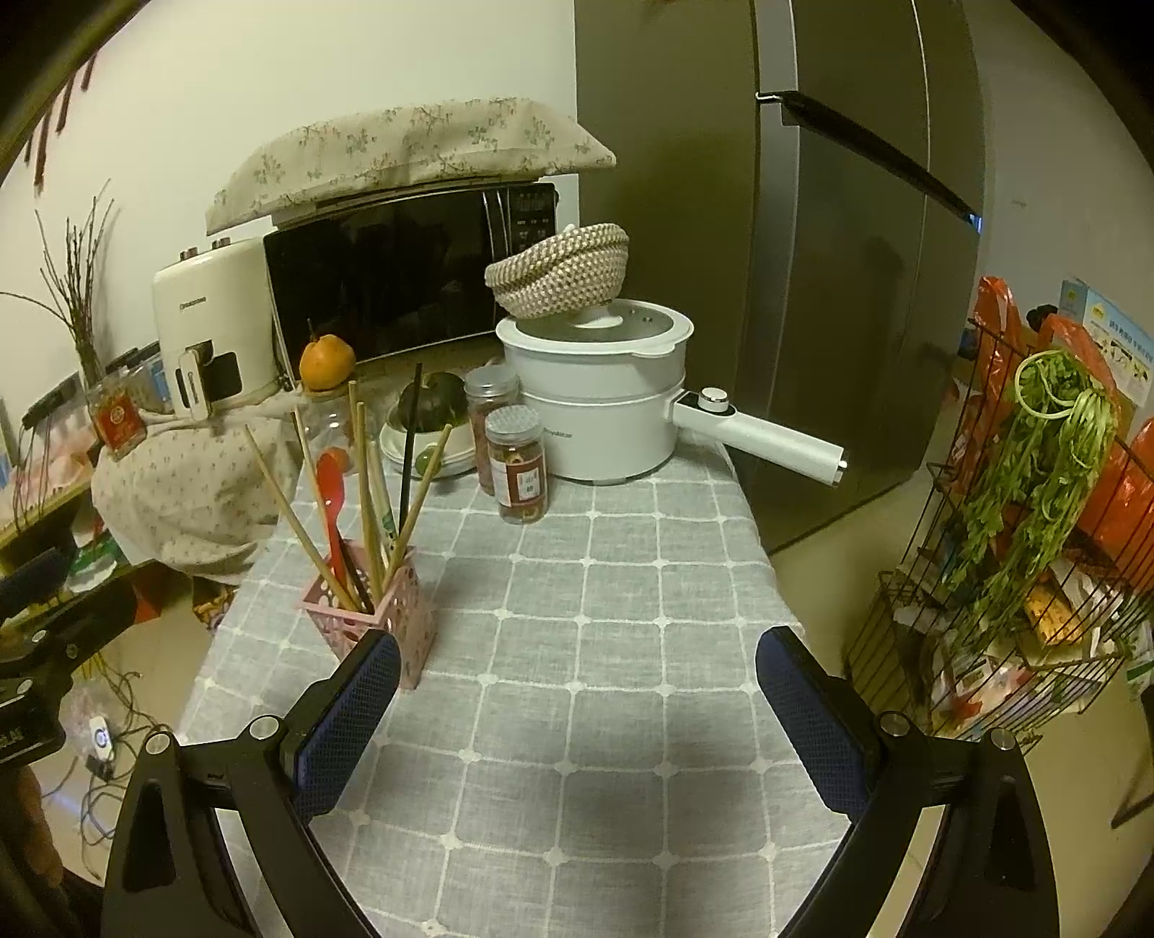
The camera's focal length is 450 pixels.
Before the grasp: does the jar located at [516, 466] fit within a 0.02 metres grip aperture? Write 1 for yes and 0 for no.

0

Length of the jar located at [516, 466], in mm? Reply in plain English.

The estimated length of the jar located at [516, 466] is 129 millimetres.

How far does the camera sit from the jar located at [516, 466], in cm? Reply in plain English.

The jar located at [516, 466] lies at roughly 44.1 centimetres from the camera.

